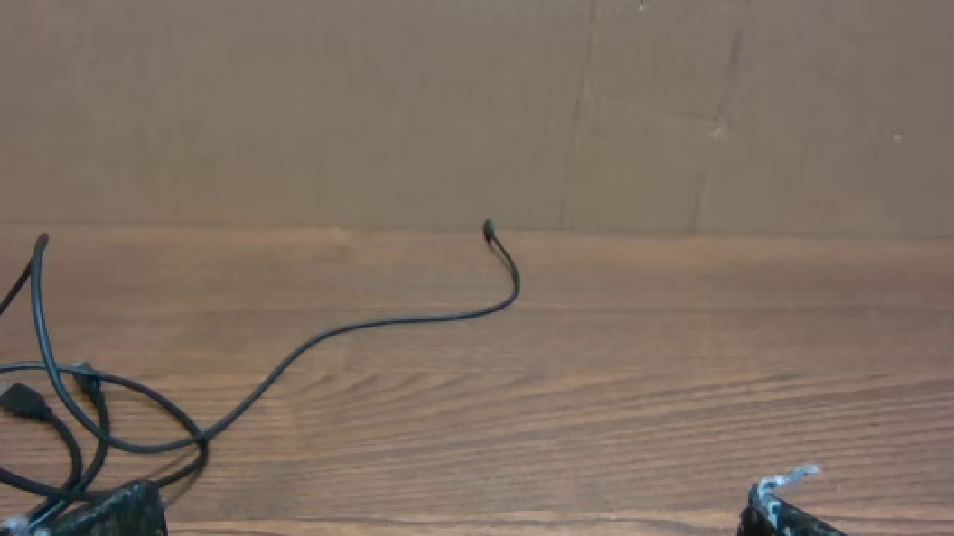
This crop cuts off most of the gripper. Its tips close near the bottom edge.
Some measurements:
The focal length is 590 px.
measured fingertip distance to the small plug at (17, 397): 37.3 cm
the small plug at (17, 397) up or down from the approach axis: down
